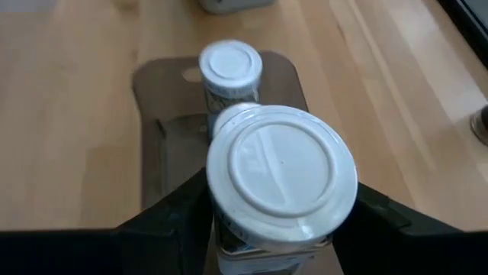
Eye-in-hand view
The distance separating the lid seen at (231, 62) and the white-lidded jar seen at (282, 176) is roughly 12.5 cm.
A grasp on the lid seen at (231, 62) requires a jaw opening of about 4.4 cm.
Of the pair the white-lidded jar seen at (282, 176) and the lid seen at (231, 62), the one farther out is the lid.
